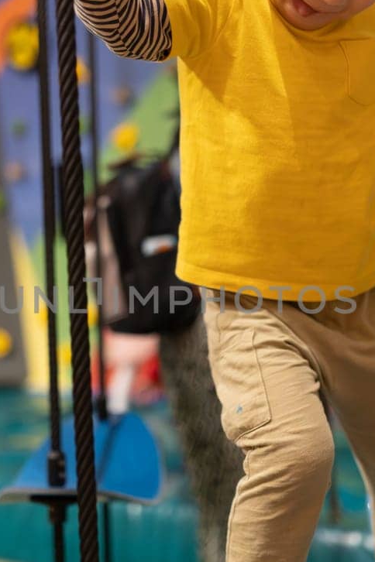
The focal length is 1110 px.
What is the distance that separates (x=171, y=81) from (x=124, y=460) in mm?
2556

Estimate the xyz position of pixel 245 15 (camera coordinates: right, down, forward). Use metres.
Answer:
(0.05, -0.24, 1.02)

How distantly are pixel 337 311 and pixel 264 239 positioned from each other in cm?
11

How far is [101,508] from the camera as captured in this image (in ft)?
8.45

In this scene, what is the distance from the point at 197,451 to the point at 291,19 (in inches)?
38.2

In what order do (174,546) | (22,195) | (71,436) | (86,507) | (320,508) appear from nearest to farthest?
1. (86,507)
2. (320,508)
3. (71,436)
4. (174,546)
5. (22,195)

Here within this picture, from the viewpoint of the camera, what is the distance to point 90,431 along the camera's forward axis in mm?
872

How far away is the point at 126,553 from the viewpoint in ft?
8.99

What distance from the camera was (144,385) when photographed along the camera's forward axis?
418cm

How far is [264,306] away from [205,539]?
943 millimetres

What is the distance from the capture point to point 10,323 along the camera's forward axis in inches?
195

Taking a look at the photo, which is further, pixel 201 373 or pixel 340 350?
pixel 201 373

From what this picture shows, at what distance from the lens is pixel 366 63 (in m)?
1.07

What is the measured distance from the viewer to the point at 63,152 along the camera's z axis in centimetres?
84

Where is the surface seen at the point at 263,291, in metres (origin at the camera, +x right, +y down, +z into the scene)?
(0.07, 0.01, 1.05)

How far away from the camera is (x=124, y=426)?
5.87 feet

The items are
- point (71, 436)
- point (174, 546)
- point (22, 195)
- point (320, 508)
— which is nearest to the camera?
point (320, 508)

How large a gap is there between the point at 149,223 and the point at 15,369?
10.1ft

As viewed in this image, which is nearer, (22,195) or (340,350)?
(340,350)

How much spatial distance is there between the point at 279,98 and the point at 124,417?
0.89 meters

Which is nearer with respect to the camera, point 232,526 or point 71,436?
point 232,526

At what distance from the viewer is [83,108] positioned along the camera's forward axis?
462 centimetres

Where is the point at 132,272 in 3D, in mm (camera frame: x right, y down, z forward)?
(-95, -14, 1933)
